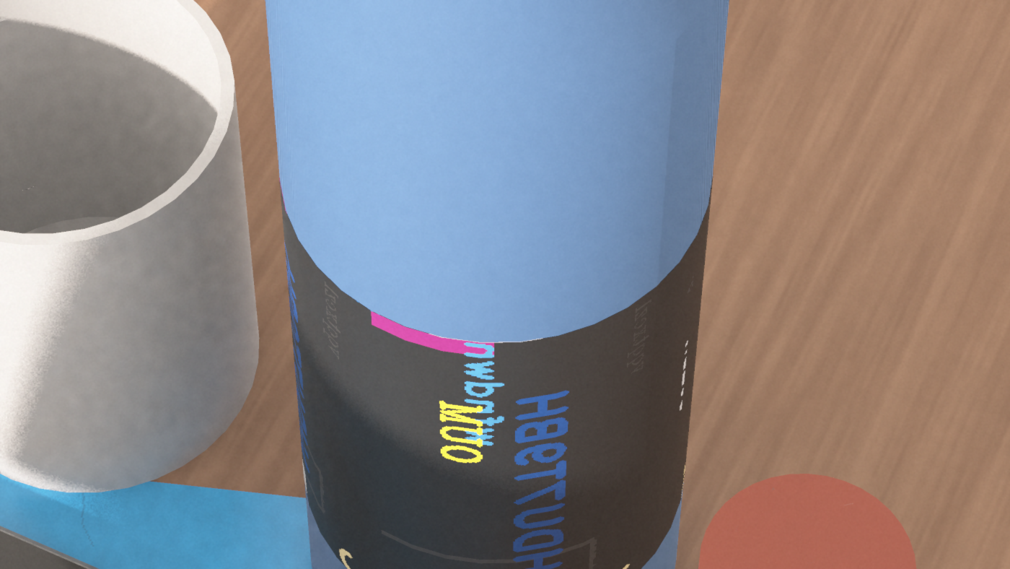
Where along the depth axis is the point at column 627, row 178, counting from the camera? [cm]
63
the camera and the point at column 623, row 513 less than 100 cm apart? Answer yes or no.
yes
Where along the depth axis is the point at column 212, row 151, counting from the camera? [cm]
75
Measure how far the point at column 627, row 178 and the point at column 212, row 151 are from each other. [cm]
15
